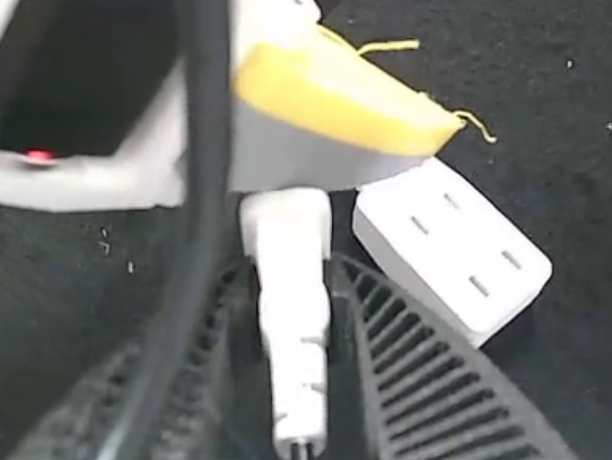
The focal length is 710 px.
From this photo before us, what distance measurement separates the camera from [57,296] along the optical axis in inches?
7.49

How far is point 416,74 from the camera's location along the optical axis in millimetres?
227

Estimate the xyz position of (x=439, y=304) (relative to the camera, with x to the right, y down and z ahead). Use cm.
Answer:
(3.3, 1.8, 17.5)

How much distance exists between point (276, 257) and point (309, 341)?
0.01m

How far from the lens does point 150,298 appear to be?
0.624ft

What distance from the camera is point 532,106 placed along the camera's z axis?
223 mm

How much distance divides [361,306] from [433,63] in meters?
0.14

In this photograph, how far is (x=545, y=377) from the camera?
18.6cm

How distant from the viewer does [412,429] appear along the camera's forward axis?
0.09 m

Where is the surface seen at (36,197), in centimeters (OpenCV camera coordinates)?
(-3.8, -0.5, 10.4)

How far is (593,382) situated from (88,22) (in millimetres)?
155

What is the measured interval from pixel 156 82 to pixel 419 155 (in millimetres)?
52

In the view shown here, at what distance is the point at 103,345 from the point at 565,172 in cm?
14.0

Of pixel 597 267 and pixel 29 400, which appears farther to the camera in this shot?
pixel 597 267

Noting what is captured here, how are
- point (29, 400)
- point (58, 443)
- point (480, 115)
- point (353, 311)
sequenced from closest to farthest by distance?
point (58, 443), point (353, 311), point (29, 400), point (480, 115)

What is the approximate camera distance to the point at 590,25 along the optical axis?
240 millimetres

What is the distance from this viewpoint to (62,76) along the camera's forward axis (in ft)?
0.30

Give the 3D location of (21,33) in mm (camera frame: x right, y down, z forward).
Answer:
(-34, -23, 85)

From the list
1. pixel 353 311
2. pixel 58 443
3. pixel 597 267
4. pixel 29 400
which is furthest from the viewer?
pixel 597 267

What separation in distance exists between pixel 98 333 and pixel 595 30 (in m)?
0.19

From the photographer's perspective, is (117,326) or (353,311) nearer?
(353,311)

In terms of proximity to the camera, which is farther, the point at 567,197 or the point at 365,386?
the point at 567,197

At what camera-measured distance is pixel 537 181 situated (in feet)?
0.69
